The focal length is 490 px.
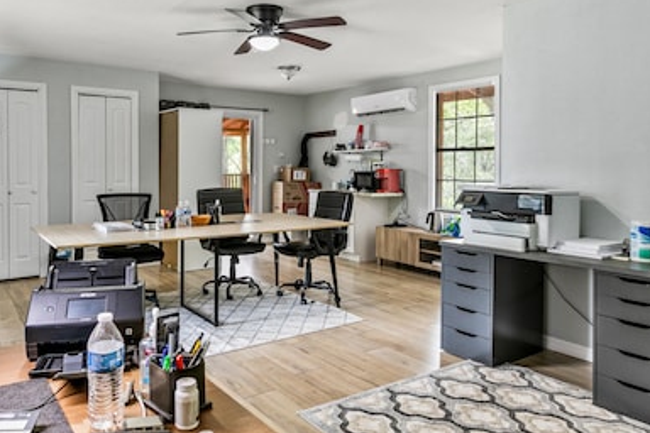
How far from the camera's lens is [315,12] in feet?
12.3

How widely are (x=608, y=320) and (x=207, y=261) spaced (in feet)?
13.8

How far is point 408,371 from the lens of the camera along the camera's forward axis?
128 inches

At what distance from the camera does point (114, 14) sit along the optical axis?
3.51 m

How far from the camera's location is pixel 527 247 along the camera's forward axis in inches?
127

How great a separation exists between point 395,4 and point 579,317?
2.49m

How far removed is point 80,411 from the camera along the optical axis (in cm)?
106

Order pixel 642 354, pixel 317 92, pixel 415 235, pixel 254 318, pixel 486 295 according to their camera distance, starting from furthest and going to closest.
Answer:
pixel 317 92 → pixel 415 235 → pixel 254 318 → pixel 486 295 → pixel 642 354

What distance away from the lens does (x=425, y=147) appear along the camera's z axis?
6341 mm

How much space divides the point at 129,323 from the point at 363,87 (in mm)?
6255

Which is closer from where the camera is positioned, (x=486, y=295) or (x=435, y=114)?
(x=486, y=295)

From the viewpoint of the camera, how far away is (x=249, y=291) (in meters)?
4.91

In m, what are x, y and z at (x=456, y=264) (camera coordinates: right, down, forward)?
(0.84, 0.31, 3.52)

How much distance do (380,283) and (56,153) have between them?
3841 mm

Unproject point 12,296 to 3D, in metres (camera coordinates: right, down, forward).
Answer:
(-2.97, 0.78, 4.34)

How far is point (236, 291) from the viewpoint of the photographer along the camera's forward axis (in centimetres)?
490

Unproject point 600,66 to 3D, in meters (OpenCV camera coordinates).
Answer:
(1.71, -0.97, 3.41)

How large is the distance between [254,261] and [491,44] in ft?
12.0

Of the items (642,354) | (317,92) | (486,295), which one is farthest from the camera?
(317,92)

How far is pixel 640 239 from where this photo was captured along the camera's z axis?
3.00 metres

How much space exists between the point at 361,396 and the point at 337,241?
2.04 meters

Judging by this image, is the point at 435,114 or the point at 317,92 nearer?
the point at 435,114
